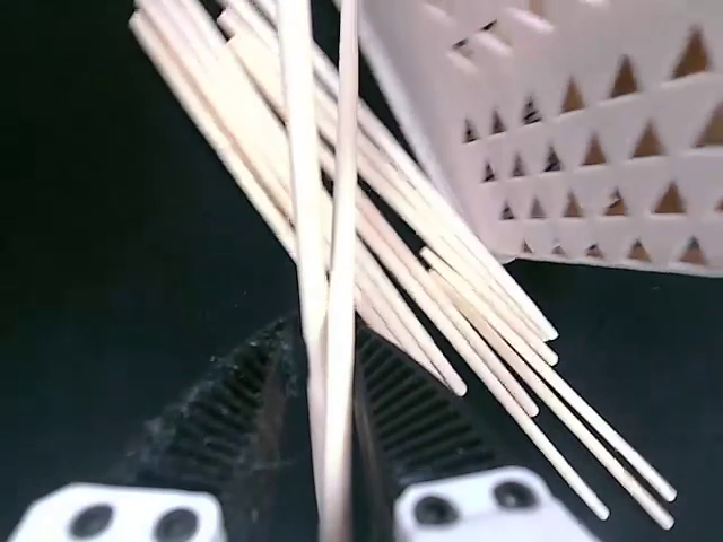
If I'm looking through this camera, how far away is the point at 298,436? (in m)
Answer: 0.188
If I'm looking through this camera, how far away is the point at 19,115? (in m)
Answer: 0.158
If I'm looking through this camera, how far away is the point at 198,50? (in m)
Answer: 0.172
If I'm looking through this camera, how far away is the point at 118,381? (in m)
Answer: 0.170
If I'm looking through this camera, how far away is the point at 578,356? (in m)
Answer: 0.233
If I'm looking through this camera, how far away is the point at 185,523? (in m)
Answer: 0.074
